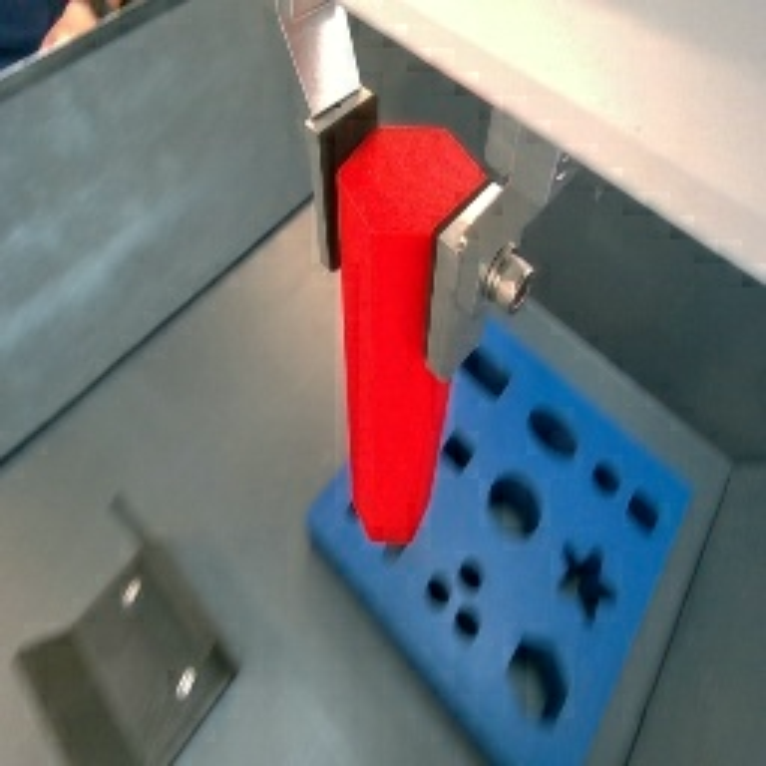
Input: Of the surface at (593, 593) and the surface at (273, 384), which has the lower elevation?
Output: the surface at (273, 384)
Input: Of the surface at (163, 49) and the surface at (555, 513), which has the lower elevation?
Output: the surface at (555, 513)
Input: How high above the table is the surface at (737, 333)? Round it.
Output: approximately 4 inches
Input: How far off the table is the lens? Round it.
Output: approximately 16 inches
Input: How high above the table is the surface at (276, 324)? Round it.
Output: approximately 0 inches
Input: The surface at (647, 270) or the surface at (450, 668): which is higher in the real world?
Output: the surface at (647, 270)
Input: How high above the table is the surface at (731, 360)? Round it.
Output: approximately 3 inches
